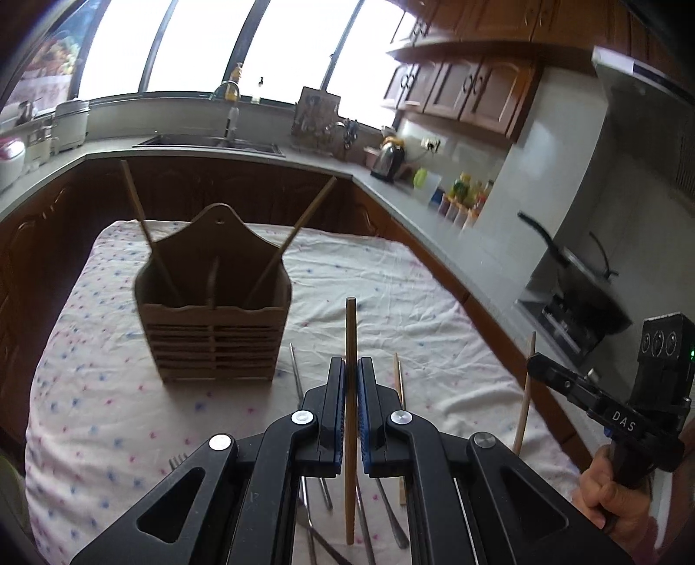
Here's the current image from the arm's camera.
- What depth would a depth sensor at the camera report for point (201, 252)? Roughly is fine. Spell it out.
- two hundred twenty-seven millimetres
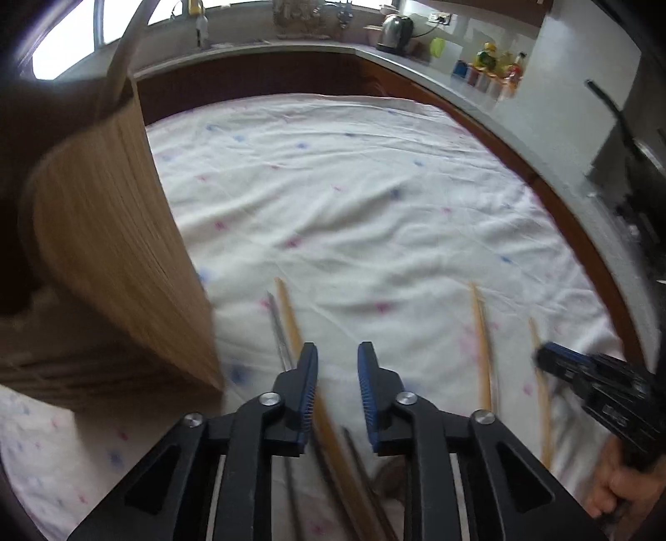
- What depth would a depth sensor at the camera report for point (356, 323)? Roughly is fine. Spell it out.
- one hundred fifty-six millimetres
